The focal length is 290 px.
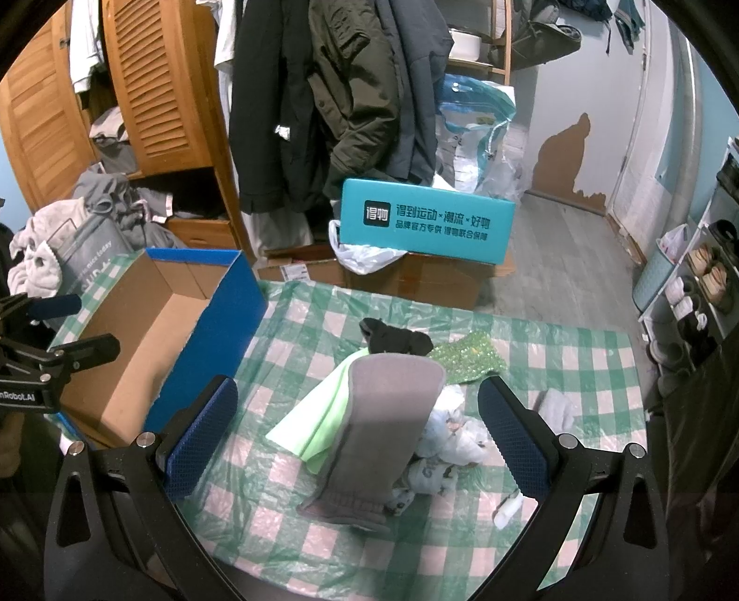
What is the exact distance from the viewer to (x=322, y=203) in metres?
0.652

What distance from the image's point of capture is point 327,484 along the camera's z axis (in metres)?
0.222

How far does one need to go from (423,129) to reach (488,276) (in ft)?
1.172

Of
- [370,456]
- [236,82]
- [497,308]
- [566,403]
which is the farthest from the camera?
[497,308]

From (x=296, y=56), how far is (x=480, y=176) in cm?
45.5

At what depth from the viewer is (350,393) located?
0.315m

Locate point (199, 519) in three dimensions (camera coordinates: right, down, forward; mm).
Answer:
(-182, 242, 205)

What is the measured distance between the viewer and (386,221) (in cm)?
54.4

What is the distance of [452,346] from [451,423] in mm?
104

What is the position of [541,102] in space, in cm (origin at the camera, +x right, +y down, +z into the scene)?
(87.5, -97.9, 99.6)

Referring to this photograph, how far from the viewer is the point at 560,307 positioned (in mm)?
867

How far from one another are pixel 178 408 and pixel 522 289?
1.022 m

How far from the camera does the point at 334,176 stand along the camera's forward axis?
0.516 m

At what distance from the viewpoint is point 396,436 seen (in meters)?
0.245

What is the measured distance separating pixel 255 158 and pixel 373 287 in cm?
41.3

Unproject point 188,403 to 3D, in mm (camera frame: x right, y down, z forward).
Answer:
(-186, 107, 242)

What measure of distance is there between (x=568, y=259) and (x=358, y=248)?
3.313 feet

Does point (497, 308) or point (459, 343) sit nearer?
point (459, 343)

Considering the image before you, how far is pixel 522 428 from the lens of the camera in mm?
72

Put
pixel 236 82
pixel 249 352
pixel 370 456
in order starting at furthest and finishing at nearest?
pixel 236 82 → pixel 249 352 → pixel 370 456

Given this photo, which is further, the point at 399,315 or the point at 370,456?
the point at 399,315

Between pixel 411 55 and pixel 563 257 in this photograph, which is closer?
pixel 411 55

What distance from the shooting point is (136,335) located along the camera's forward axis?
363mm
